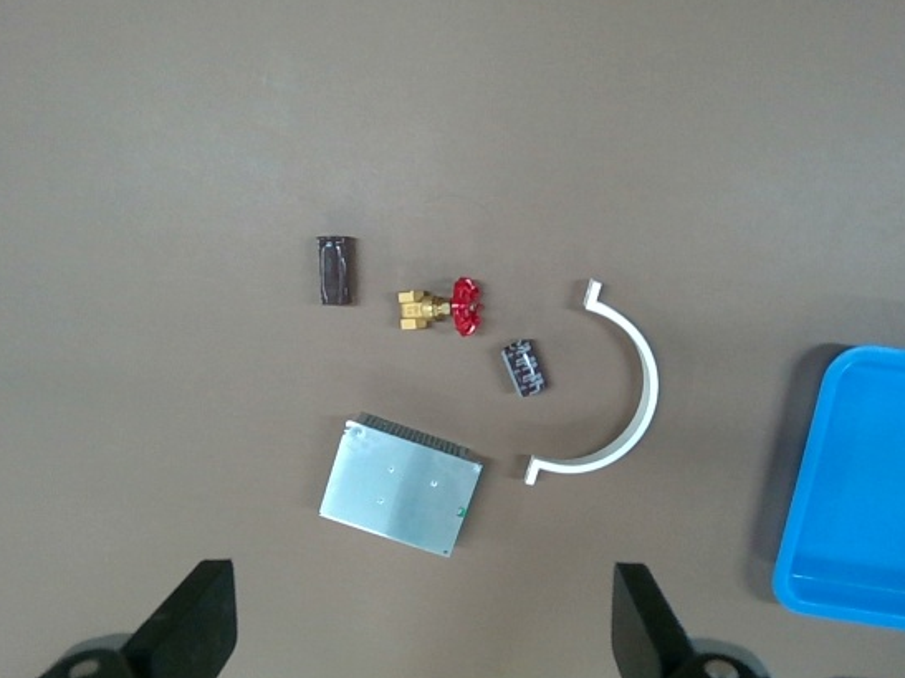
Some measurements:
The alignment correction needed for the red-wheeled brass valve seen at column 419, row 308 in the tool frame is 0.030 m left and 0.068 m up.
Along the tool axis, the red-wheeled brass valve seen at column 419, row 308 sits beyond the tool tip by 0.420 m.
